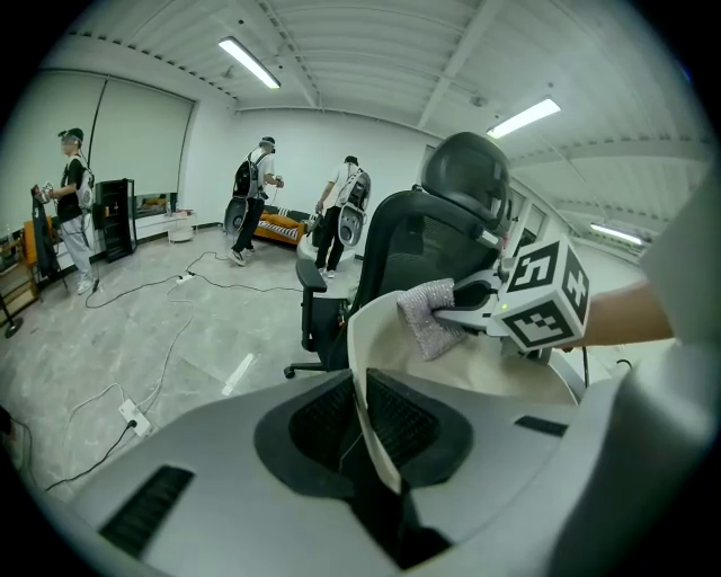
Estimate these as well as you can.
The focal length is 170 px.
[request] How much distance separates the camera from the scrubber @ <427, 318>?
[reply] 25.4 cm
[request] Is pixel <287, 215> out past 450 cm from the camera?
[reply] no
[request] What is the Euclidean distance between the scrubber @ <427, 318> and pixel <423, 357>?
[reply] 6.5 cm
[request] How far away from the viewer does pixel <423, 357> sit?
[reply] 25.2 cm
